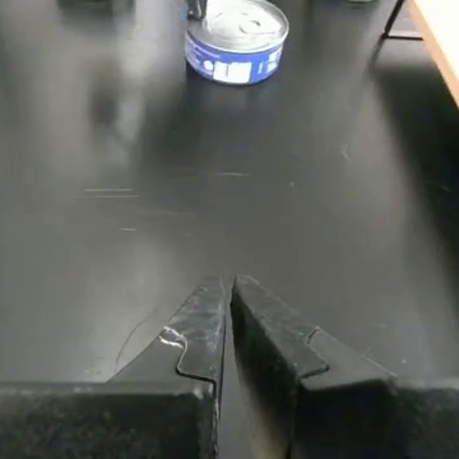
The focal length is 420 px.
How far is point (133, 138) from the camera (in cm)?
30.6
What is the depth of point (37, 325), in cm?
22.4
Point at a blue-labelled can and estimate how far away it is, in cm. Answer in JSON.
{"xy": [236, 41], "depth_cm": 33.1}
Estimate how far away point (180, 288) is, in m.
0.241
